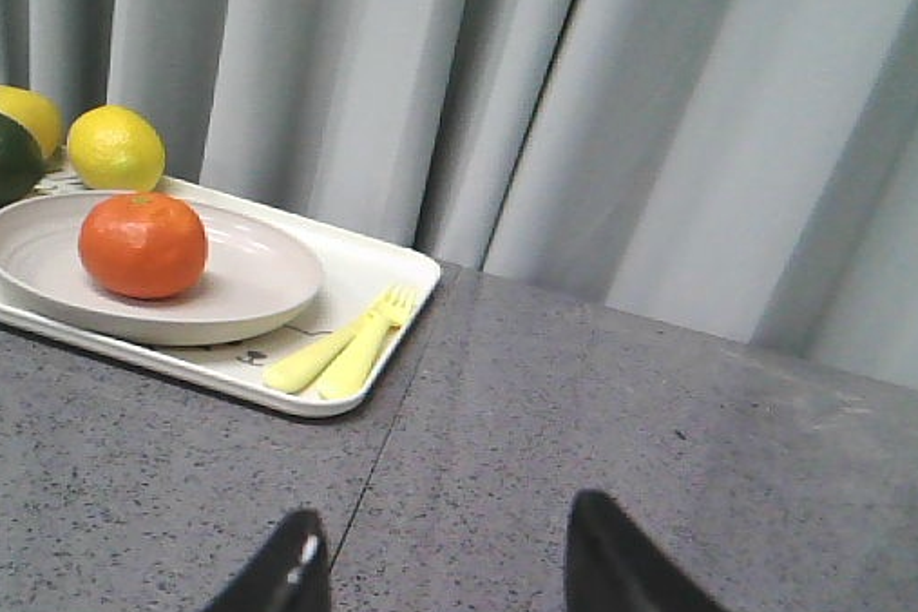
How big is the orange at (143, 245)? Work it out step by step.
Real span: about 6.4 cm
Opposite edges: (143, 192), (143, 297)
Apparent span = 297 - 192 = 105 px
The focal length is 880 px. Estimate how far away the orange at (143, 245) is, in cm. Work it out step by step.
Distance from the camera = focal length * real span / apparent span = 880 * 6.4 / 105 = 53.6 cm
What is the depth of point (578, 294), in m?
0.74
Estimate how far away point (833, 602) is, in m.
0.42
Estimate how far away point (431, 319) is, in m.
0.63
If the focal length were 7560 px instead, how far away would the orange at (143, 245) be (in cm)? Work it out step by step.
Distance from the camera = focal length * real span / apparent span = 7560 * 6.4 / 105 = 460.8 cm
